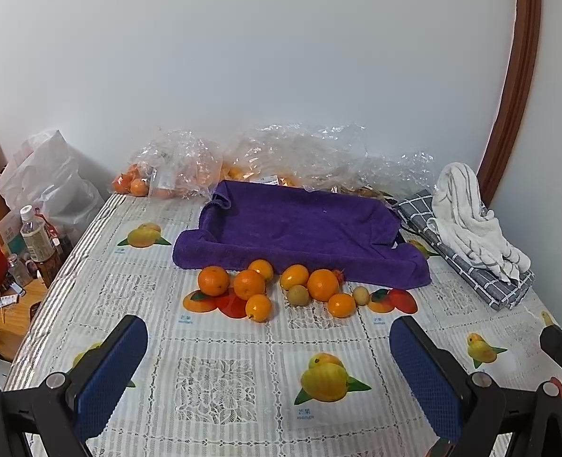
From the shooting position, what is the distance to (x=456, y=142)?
2.157 ft

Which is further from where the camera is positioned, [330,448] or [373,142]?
[373,142]

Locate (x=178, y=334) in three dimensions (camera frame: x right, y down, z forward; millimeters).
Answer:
(-115, 120, 299)

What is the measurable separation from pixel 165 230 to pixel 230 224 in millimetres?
110

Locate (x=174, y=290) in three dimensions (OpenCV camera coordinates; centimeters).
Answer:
(-13.8, 8.0, 35.3)

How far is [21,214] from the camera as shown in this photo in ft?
1.27

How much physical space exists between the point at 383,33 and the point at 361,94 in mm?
157

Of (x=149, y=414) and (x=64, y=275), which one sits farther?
(x=64, y=275)

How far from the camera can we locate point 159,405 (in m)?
0.22

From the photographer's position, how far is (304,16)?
47.8cm

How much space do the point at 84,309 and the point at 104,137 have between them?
0.46 meters

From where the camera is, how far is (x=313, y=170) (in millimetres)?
594

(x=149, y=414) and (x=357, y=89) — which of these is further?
(x=357, y=89)

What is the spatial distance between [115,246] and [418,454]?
486mm

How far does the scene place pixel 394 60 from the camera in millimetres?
537

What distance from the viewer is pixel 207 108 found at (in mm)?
576

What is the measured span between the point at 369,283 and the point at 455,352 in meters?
0.17

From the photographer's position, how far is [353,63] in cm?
54.0

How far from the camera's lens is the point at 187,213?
503 mm

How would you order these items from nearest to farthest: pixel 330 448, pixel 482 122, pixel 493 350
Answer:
pixel 330 448 → pixel 493 350 → pixel 482 122

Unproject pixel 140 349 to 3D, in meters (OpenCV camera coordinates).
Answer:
(-0.053, 0.046, 0.094)

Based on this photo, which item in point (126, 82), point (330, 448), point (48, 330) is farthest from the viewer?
point (126, 82)

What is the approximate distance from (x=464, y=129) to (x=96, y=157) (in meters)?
0.95
